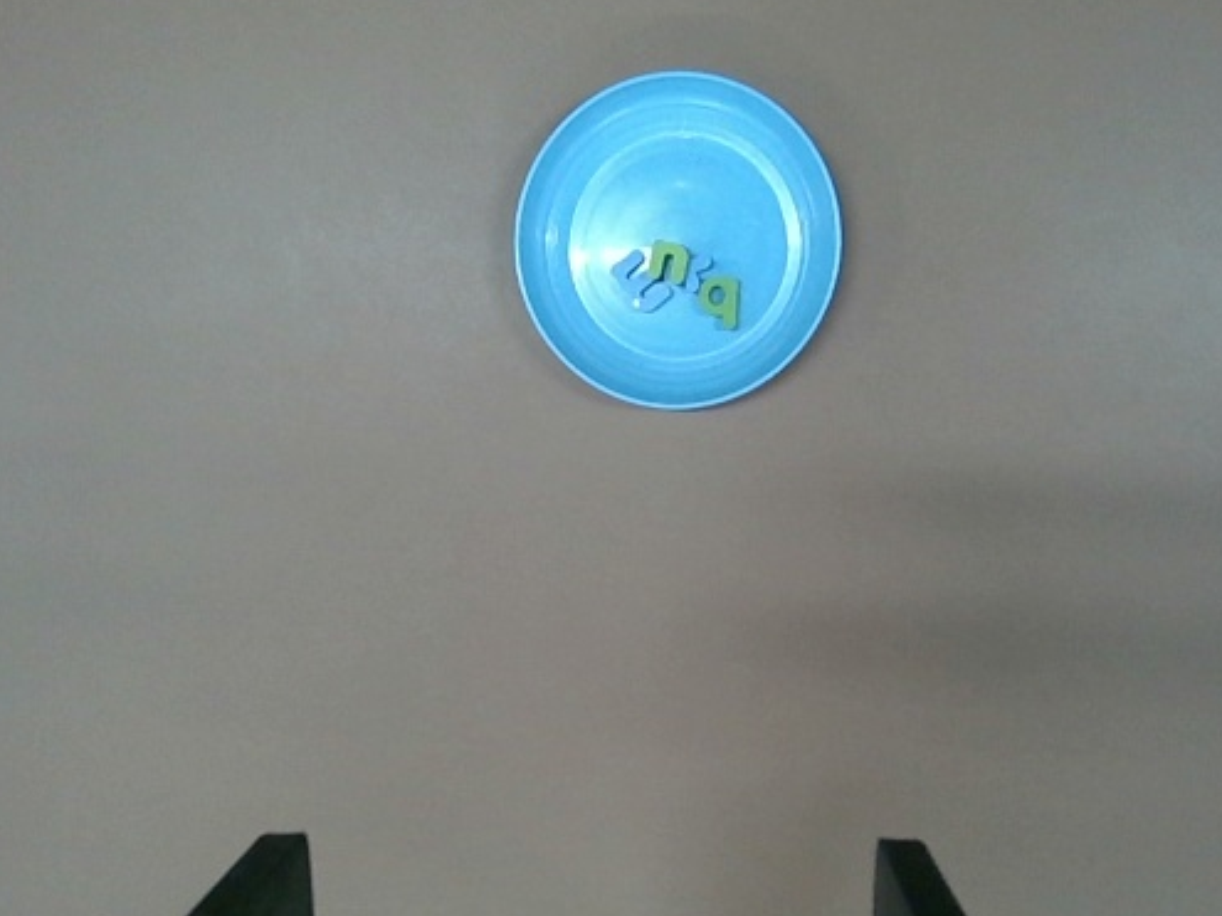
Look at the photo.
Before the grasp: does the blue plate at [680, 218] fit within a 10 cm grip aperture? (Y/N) N
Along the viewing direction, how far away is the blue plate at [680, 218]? Approx. 59.6 cm
